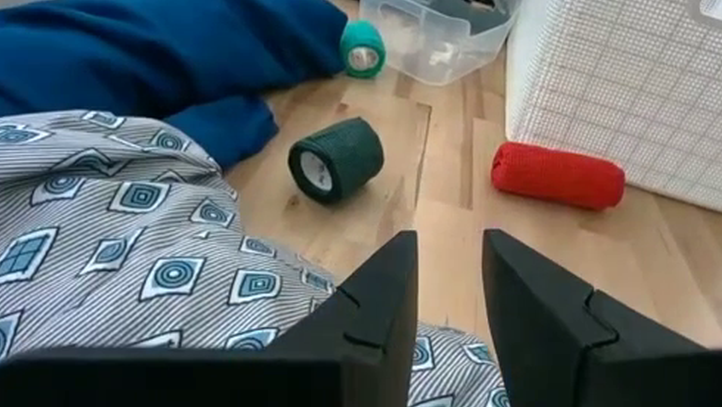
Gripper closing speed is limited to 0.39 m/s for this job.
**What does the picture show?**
A dark two-fingered gripper is over a wooden surface with patterned and blue fabric, green rolls, a red roll-shaped item and pale containers.

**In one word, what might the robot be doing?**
Tidying

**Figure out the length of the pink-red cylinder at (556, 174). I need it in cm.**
10.8

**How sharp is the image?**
Slightly soft, but clear

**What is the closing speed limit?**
0.39 m/s

